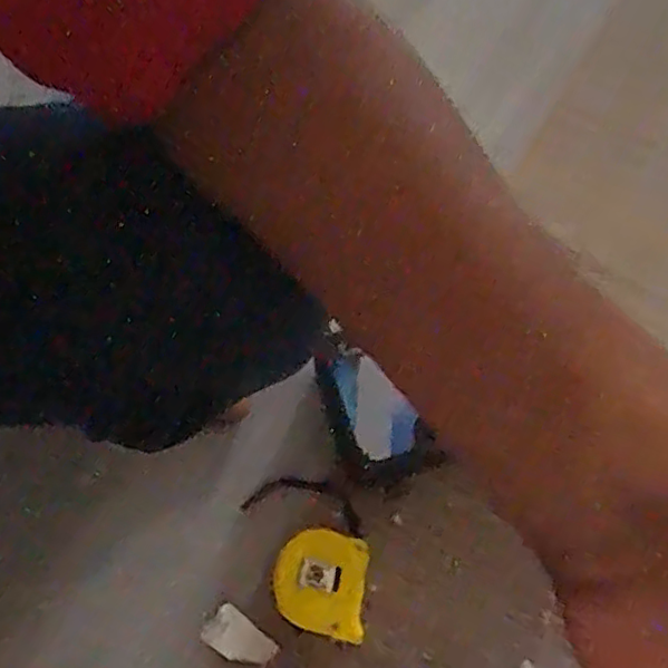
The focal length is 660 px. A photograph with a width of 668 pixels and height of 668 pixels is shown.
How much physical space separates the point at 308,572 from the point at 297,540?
27 mm

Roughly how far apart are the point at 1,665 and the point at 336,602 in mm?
265

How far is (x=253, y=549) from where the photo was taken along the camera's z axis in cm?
58.2

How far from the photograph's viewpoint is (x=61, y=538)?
1.815ft

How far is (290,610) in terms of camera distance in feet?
1.786

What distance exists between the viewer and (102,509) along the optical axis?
0.565 m

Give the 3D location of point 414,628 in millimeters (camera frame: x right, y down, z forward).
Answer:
(65, 243, 561)

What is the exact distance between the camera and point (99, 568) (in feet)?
1.817

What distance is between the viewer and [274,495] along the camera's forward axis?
0.591 metres

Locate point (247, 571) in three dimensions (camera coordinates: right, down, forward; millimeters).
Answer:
(-75, 204, 576)

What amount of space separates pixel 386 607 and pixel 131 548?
0.220 meters

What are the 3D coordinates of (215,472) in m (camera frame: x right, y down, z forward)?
(-0.105, 0.124, 0.592)

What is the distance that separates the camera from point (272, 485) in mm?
593

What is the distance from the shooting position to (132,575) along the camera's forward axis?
22.04 inches

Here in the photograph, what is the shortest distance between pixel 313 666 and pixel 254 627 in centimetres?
5.7

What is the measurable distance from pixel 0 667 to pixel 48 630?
0.041 metres

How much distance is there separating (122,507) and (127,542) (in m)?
0.029

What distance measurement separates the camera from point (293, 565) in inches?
21.80
